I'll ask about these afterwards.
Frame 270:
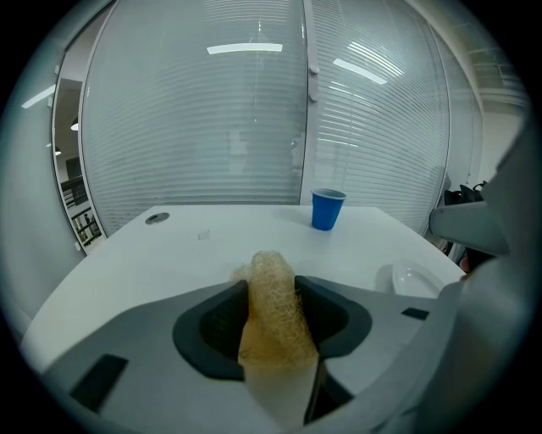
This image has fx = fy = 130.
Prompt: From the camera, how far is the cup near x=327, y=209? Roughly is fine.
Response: The depth is 9 inches.

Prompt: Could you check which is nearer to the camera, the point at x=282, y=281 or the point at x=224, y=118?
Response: The point at x=282, y=281 sits closer.

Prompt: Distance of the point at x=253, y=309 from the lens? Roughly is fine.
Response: The camera is 3 inches from the point at x=253, y=309.

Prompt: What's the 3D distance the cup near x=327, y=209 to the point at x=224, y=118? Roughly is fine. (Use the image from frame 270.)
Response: Best guess: 15 inches.

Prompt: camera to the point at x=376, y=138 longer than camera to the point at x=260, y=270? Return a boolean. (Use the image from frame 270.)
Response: true

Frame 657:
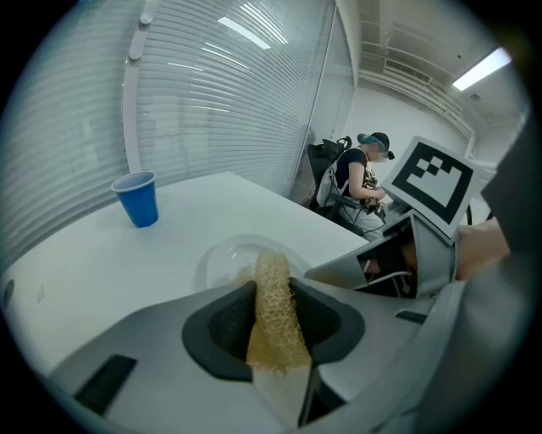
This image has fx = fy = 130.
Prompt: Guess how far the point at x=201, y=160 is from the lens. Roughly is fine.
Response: Depth: 16 inches.

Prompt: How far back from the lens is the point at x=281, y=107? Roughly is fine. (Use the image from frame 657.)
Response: Somewhere near 22 inches.

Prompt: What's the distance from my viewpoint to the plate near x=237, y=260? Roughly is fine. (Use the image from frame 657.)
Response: Roughly 6 inches from the viewpoint.

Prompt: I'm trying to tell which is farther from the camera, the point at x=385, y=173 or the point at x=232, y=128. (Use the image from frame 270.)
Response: the point at x=385, y=173

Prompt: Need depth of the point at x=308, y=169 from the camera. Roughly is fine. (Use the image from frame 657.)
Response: Close to 58 inches.

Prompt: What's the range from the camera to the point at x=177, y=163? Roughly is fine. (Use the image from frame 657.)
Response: Somewhere near 13 inches.

